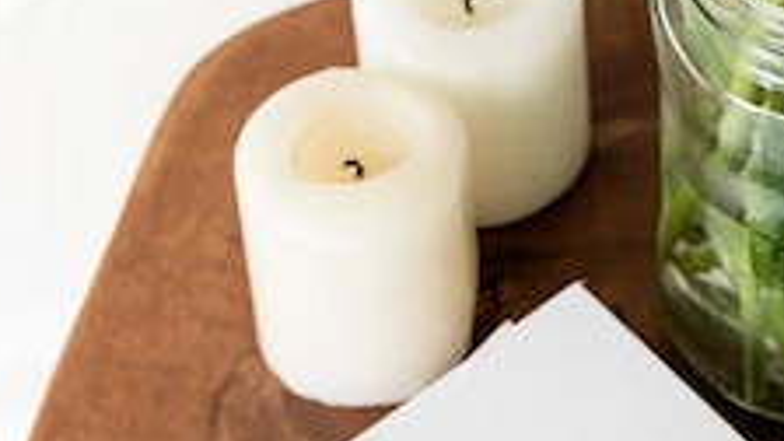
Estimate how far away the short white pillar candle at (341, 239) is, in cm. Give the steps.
Edges: (355, 68), (355, 409)
True size ≈ 10.9 cm
Apparent size = 409 − 68 = 341 px
Focal length ≈ 2550 px
Depth = focal length × true size / apparent size = 2550 × 10.9 / 341 = 81.5 cm
